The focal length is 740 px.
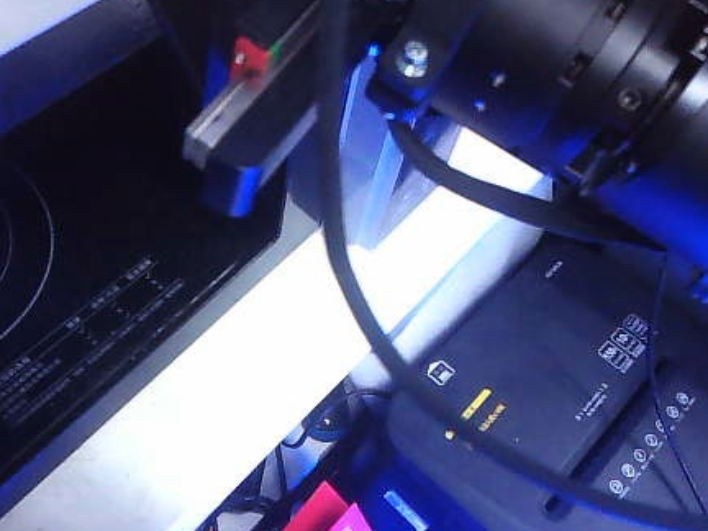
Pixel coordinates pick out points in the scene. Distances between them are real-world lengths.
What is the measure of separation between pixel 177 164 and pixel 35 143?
0.274 feet

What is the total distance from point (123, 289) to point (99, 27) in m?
0.205

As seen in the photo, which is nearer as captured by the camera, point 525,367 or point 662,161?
point 662,161

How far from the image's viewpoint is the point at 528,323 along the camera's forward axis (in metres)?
0.768

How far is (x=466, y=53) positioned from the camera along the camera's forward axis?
0.546ft

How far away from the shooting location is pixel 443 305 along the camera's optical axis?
0.741 metres

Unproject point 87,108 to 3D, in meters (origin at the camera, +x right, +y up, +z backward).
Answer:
(-0.161, 0.095, -0.446)

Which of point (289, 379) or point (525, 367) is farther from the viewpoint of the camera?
point (525, 367)

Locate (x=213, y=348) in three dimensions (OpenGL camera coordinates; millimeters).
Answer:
(-80, -47, -418)

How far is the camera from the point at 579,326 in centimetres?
77.5

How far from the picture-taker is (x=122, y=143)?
1.425ft

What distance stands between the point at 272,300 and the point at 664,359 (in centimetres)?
49.6

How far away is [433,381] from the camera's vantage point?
2.345ft

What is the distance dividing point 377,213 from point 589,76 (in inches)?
10.85

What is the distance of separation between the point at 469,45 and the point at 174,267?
0.264m

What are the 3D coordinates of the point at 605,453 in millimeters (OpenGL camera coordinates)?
(233, -175, -704)

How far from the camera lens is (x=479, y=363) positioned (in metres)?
0.734

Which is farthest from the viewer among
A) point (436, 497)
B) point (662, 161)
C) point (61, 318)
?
point (436, 497)

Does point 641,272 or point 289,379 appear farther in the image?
point 641,272

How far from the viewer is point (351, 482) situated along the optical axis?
0.777 meters

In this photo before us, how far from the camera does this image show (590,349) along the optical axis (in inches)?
30.00

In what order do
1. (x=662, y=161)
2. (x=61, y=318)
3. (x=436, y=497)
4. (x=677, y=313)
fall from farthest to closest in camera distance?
(x=677, y=313) → (x=436, y=497) → (x=61, y=318) → (x=662, y=161)

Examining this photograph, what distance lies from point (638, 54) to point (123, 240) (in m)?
0.303
